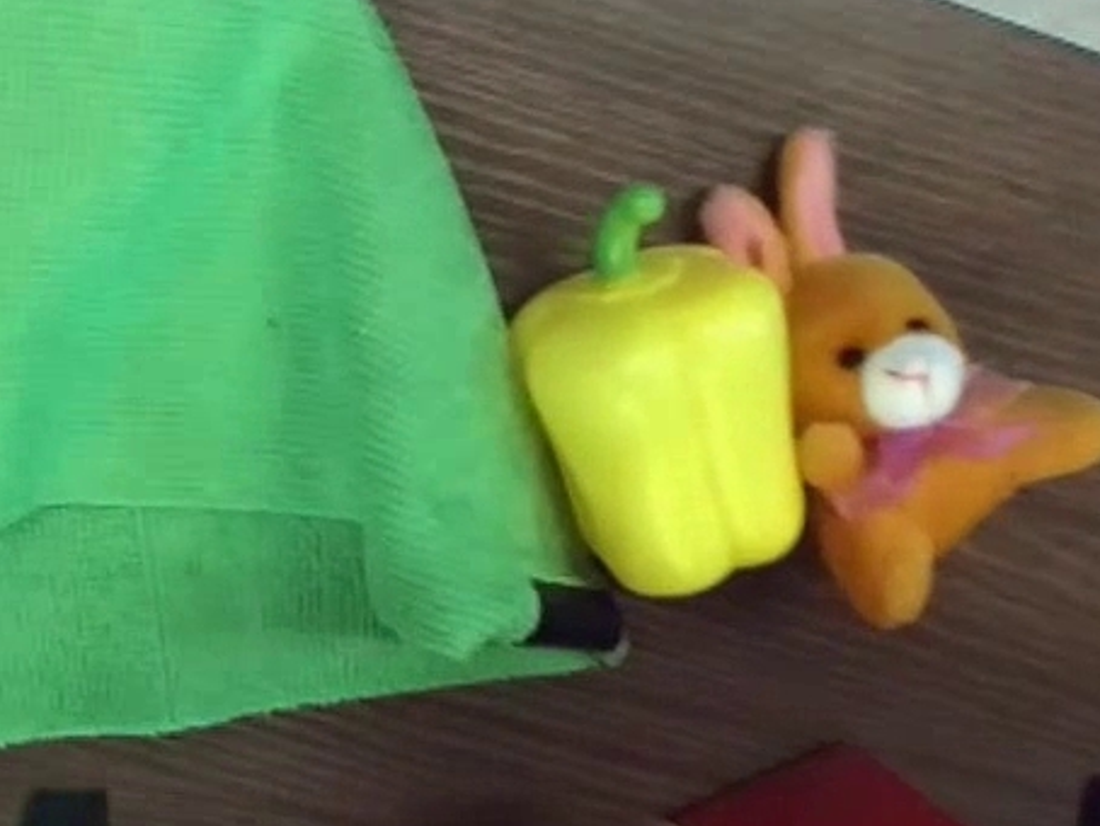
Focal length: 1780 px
Input: If the orange plush bunny slid sideways at a constant speed, which way, left or right, would get it out of the photo sooner?
Output: Right.
Input: Which side of the green-stemmed yellow bell pepper located at 650,345, right or left from the camera's view, is farther from the orange plush bunny for a hand to reach in?
Output: Left.
